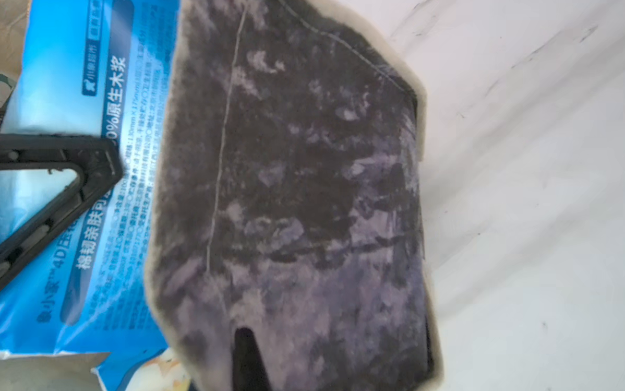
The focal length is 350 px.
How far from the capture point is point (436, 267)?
30.0 cm

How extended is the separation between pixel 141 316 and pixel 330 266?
0.083 meters

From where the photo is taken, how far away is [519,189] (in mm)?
301

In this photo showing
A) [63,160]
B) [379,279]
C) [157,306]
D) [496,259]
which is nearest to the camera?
[157,306]

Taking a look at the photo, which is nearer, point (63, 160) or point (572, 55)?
point (63, 160)

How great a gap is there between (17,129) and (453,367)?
0.296m

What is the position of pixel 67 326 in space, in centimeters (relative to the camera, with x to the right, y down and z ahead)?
(-9.5, 4.8, 12.4)

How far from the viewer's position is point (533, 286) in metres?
0.287

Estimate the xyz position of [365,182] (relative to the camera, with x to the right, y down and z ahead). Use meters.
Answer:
(0.020, -0.006, 0.161)

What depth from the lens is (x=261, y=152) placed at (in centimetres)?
10.3

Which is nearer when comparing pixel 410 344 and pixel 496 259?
pixel 410 344

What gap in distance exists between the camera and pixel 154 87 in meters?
0.121

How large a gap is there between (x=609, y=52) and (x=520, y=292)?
7.03 inches

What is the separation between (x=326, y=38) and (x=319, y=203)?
5.9 cm

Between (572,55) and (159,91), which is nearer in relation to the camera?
(159,91)

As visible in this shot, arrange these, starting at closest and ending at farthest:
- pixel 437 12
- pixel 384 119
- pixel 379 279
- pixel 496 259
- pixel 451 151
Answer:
pixel 379 279 → pixel 384 119 → pixel 496 259 → pixel 451 151 → pixel 437 12

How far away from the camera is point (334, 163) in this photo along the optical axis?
0.459ft

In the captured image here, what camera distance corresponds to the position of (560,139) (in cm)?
30.3

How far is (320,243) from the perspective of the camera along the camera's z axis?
12.5 cm

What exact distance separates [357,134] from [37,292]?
5.46 inches

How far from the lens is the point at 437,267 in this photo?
0.300m

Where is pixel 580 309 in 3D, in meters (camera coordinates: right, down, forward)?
(0.163, 0.064, 0.280)

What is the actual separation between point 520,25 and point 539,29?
1.3 cm
